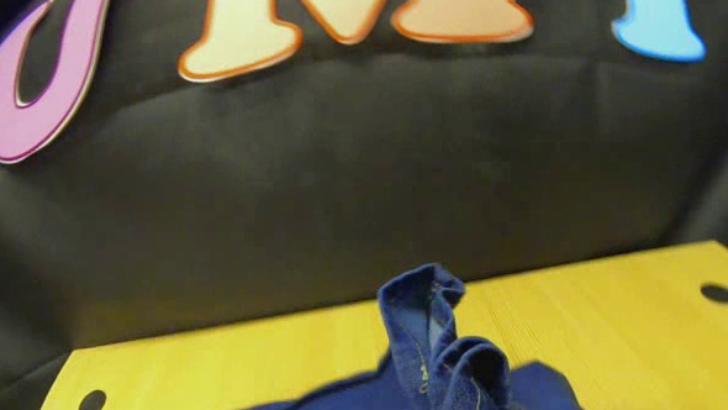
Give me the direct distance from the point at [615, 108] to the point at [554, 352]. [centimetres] approximately 32.2 centimetres
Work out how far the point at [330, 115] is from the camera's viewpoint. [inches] approximately 15.3 inches
